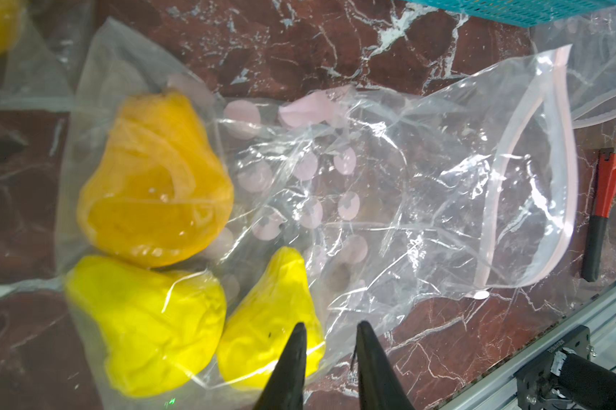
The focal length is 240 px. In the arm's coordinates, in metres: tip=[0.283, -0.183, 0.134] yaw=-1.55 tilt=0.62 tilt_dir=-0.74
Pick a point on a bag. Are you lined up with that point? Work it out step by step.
Bag: pixel (333, 224)
Spot straight below the gripper: (275, 262)
Error right in the image ≈ 0.059 m
Error up in the image ≈ 0.019 m
Image right, in the arm's axes = (cos(yaw), sin(yaw)) = (cos(-1.55), sin(-1.55)) = (0.021, -1.000)
Image up, in the arm's axes = (-sin(yaw), cos(yaw)) = (1.000, 0.021)
Move = error right * image right + error up * image up = 0.059 * (0.021, -1.000) + 0.019 * (1.000, 0.021) = (0.020, -0.059) m
New position = tip + move = (0.283, -0.183) + (0.020, -0.059) = (0.303, -0.242) m
Distance to move = sqrt(0.020^2 + (-0.059)^2) = 0.062 m
Lined up (within 0.02 m)? 0.062 >= 0.02, so no
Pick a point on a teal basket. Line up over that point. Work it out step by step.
Teal basket: pixel (523, 3)
Spot straight below the gripper: (275, 262)
Error right in the image ≈ 0.248 m
Error up in the image ≈ 0.228 m
Image right, in the arm's axes = (cos(yaw), sin(yaw)) = (cos(-1.55), sin(-1.55)) = (0.021, -1.000)
Image up, in the arm's axes = (-sin(yaw), cos(yaw)) = (1.000, 0.021)
Move = error right * image right + error up * image up = 0.248 * (0.021, -1.000) + 0.228 * (1.000, 0.021) = (0.233, -0.243) m
New position = tip + move = (0.283, -0.183) + (0.233, -0.243) = (0.516, -0.426) m
Distance to move = sqrt(0.233^2 + (-0.243)^2) = 0.337 m
Lined up before moving (within 0.02 m)? 0.337 >= 0.02, so no
